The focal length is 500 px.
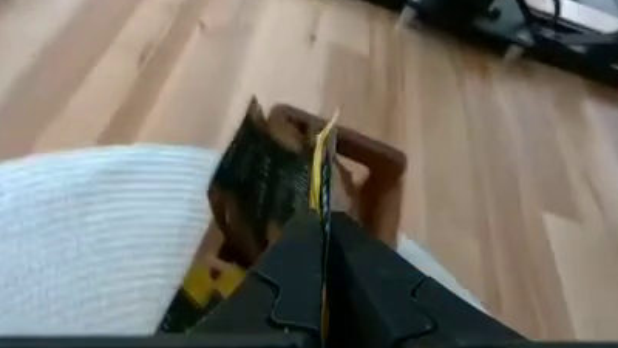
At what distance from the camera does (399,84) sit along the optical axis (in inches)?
15.56

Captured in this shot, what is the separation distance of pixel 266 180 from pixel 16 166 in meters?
0.138

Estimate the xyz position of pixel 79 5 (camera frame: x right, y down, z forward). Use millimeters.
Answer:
(-161, -118, 337)

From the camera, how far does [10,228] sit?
0.220 meters

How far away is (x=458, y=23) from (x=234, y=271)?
1.214 ft

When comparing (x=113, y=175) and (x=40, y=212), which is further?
(x=113, y=175)

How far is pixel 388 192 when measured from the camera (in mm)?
243

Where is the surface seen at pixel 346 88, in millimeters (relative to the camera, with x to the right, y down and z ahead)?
(27, -63, 370)

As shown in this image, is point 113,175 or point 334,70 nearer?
point 113,175

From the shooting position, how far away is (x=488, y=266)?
0.301 meters

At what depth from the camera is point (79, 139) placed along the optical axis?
26.6cm

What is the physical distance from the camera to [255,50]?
1.204 feet

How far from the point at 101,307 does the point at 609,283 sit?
0.979 feet

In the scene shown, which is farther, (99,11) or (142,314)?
(99,11)

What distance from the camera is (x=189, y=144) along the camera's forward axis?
0.948 feet

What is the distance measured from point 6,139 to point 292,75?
19.0 centimetres

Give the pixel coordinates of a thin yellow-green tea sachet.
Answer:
(323, 163)

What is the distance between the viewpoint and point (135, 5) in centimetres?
35.7
